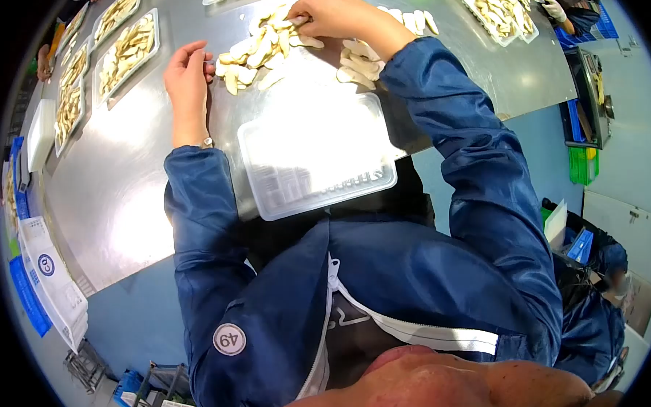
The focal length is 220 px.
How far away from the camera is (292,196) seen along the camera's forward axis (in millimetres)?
342

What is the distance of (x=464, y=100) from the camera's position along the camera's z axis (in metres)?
0.192

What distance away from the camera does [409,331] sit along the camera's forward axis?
0.395 feet

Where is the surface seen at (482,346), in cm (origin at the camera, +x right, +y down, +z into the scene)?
(9.9, 9.4, 9.6)

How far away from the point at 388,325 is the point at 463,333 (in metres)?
0.053

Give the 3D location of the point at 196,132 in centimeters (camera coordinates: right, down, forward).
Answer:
(-18.0, -9.6, 26.1)

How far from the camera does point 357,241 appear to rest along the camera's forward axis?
0.219 metres

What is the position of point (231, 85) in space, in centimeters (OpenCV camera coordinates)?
(-14.9, -18.0, 29.0)

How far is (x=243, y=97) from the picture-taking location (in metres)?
0.306

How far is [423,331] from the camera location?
11.5cm

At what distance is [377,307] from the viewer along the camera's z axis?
16.1 cm

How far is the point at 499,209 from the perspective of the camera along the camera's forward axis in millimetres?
174

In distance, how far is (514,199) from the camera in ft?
0.532
